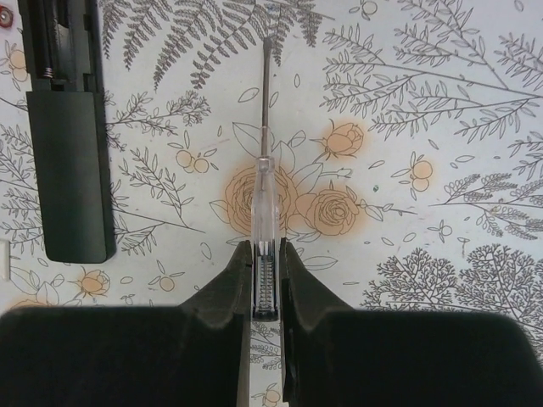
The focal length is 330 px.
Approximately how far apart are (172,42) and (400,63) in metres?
0.12

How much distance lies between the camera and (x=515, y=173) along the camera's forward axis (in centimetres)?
17.3

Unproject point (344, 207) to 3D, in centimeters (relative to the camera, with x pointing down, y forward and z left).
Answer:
(0.0, 18.4, -4.0)

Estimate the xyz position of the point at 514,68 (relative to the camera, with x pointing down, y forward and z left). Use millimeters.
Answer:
(-69, 163, -120)

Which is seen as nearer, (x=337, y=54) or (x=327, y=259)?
(x=337, y=54)

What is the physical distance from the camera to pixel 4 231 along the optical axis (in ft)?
0.67

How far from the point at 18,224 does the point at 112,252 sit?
0.209 feet

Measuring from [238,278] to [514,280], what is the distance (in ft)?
0.56

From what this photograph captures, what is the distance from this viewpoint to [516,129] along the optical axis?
169 mm

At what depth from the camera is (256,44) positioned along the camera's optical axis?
0.17 metres

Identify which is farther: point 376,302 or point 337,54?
point 376,302

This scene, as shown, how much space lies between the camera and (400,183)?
17.9cm

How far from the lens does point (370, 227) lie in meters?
0.18

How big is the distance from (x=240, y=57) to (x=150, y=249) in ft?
0.39

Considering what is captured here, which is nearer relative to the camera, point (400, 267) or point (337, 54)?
point (337, 54)

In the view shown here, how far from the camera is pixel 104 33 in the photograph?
0.572 feet

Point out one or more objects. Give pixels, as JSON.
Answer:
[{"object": "clear screwdriver", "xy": [263, 195]}]

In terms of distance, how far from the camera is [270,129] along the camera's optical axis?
0.585ft
